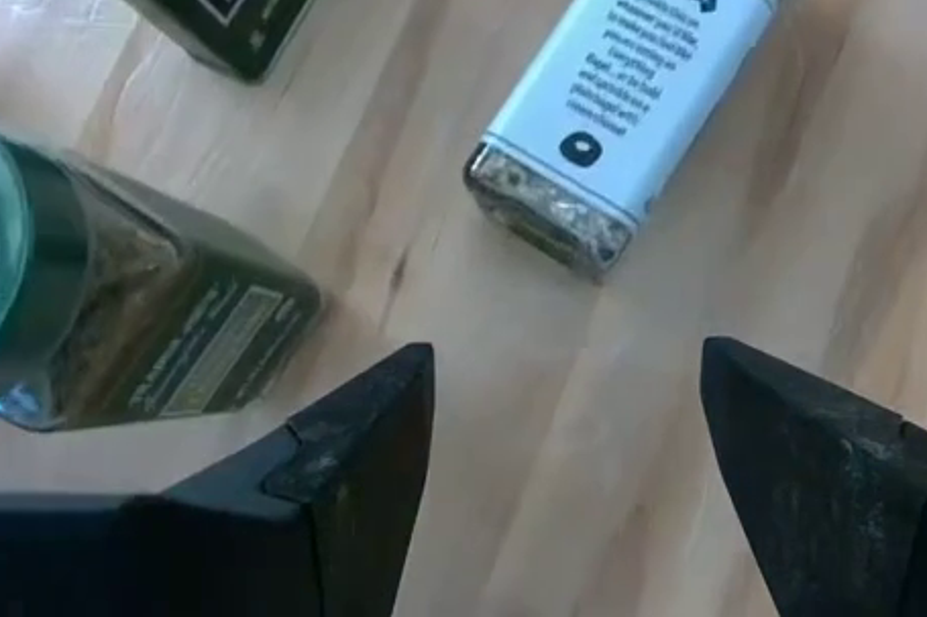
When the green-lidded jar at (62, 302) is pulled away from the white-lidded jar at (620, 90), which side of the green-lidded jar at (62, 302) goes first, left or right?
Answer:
left
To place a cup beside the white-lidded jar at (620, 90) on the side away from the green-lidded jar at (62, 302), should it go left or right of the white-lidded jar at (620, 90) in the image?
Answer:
right
